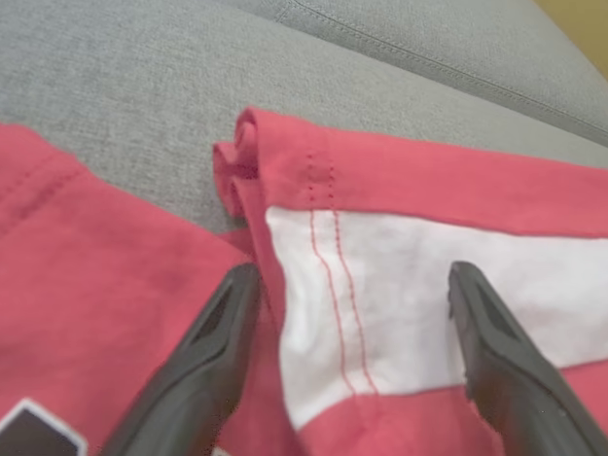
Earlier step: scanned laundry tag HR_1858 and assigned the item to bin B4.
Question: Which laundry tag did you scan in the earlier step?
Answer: I scanned laundry tag HR_1858.

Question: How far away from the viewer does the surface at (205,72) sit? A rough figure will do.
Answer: Close to 190 mm.

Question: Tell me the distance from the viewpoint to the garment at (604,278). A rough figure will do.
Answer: I'd say 114 mm.

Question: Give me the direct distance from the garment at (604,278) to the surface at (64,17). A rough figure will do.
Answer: It's about 198 mm.

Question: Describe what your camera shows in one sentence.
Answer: Two dark gripper fingers reach toward red fabric with a white band and visible stitching, lying on a grey textile surface.

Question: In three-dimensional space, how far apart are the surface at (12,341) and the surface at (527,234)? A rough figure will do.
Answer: Straight line: 115 mm.

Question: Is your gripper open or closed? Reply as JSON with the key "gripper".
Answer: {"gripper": "open"}

